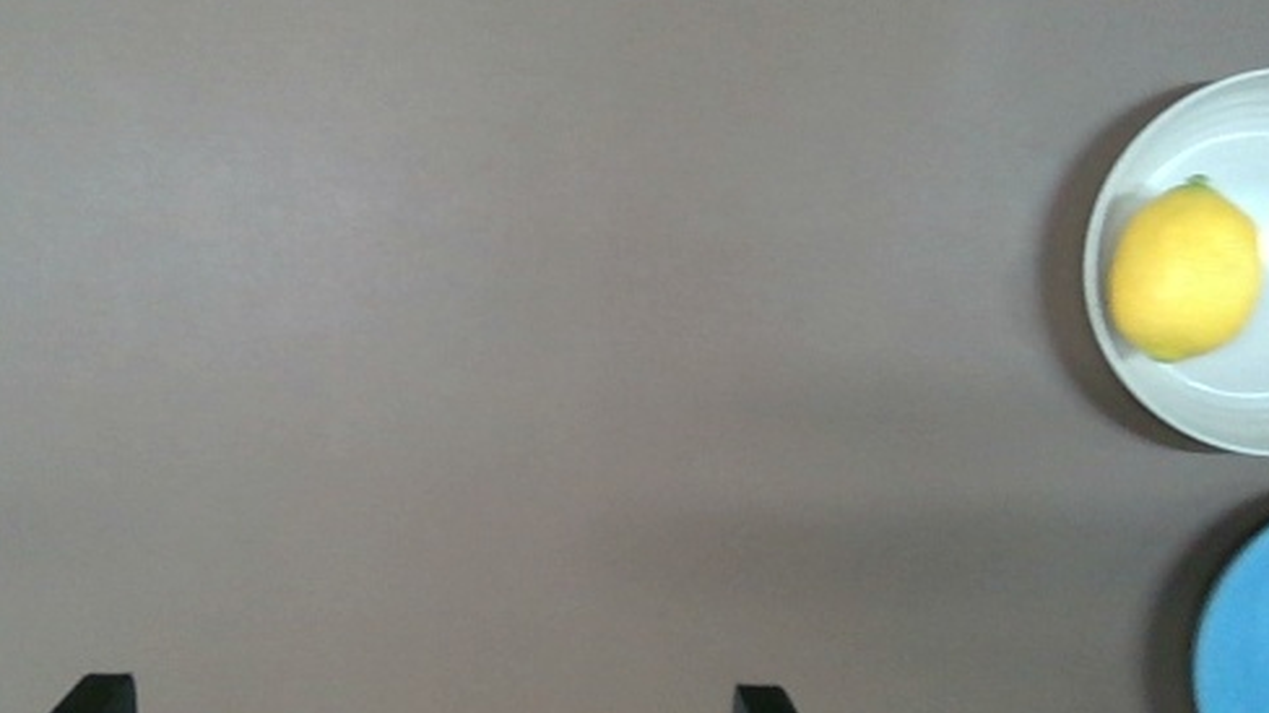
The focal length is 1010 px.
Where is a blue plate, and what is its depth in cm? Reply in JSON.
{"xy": [1262, 620], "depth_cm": 53.4}
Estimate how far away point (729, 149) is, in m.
0.544
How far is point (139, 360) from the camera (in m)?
0.565
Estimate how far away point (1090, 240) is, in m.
0.516
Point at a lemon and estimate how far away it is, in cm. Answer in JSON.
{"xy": [1187, 274], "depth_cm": 47.2}
